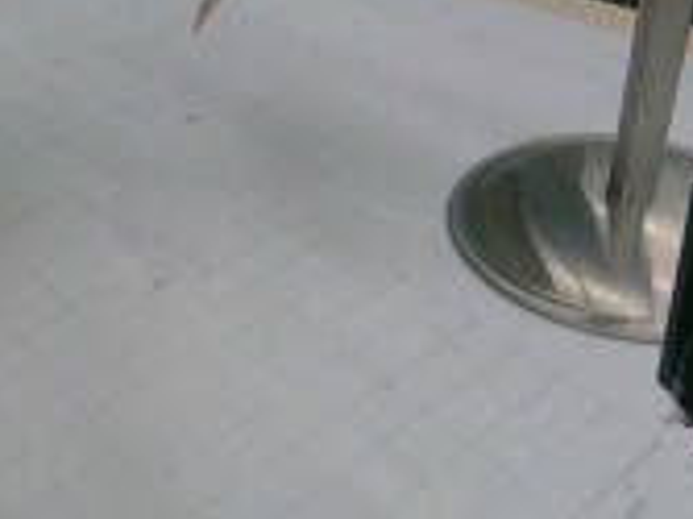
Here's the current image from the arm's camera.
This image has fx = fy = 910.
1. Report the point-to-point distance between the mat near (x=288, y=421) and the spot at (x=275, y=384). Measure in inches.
0.8 in
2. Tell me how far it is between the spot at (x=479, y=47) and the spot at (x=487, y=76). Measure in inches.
1.5 in
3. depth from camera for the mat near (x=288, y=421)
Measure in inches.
13.0 in
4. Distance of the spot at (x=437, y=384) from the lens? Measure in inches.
13.7 in
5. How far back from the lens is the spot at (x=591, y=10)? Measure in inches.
23.8 in
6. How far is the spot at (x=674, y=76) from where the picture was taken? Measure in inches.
14.4 in
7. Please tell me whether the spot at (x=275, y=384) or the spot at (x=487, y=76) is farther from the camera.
the spot at (x=487, y=76)
